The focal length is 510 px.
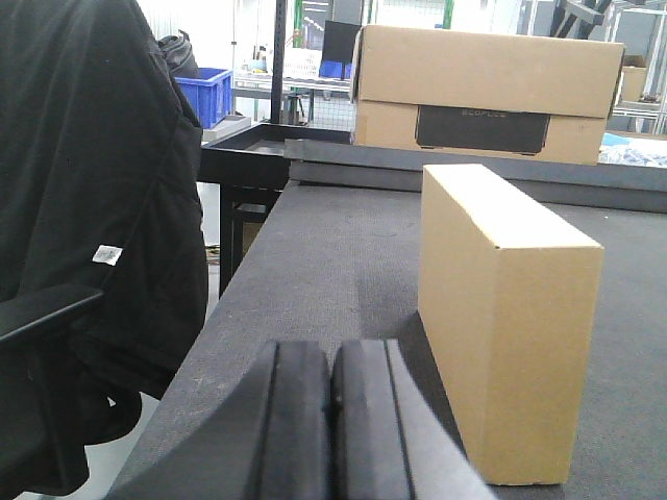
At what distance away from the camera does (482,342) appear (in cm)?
28.8

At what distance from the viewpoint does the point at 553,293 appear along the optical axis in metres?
0.268

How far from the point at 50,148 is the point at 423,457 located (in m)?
0.962

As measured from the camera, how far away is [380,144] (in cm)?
101.5

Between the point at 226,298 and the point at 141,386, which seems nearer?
the point at 226,298

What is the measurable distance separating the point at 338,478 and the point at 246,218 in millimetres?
1541

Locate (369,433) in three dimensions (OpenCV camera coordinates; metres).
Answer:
(0.007, 0.031, 0.077)

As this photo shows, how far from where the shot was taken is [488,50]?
3.112 feet

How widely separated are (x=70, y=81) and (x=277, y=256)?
1.686ft

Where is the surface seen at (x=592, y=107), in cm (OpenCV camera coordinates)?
(50.8, -23.0, 98.2)

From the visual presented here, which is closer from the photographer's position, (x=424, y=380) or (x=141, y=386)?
(x=424, y=380)

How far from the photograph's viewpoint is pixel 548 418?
0.289 m

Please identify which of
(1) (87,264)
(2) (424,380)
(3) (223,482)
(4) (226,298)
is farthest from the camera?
(1) (87,264)

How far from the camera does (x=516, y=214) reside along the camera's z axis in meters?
0.313

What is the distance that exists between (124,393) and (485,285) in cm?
88.9

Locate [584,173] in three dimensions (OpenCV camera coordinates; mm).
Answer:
(492, -104, 981)

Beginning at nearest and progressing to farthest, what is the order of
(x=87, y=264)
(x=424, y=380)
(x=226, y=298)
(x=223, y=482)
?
1. (x=223, y=482)
2. (x=424, y=380)
3. (x=226, y=298)
4. (x=87, y=264)

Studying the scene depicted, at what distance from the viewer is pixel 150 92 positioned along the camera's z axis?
0.887 metres

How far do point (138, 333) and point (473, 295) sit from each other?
700 millimetres

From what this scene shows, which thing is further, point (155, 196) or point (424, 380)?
point (155, 196)

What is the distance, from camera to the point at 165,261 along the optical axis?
34.91 inches

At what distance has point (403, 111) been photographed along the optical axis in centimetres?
99.4

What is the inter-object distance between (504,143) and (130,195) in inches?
27.78
